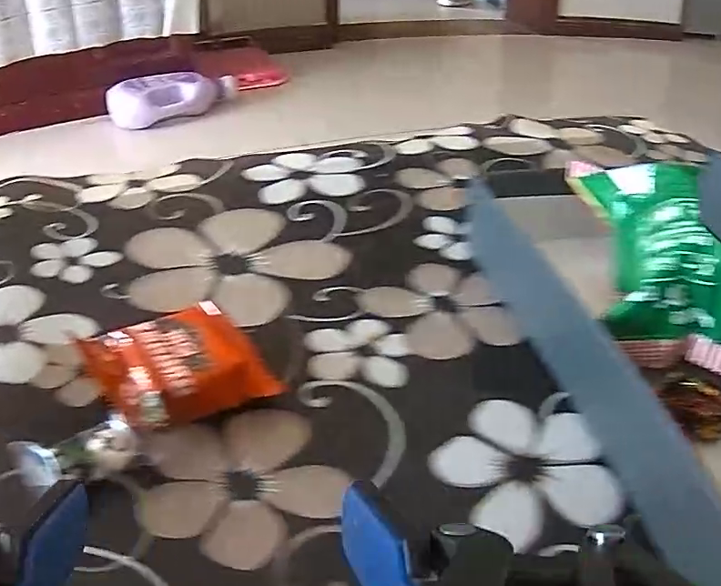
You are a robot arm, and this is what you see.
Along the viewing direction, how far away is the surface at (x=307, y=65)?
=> 2050 mm
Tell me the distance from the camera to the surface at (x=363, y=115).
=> 1710 mm
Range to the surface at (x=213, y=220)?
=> 357 mm
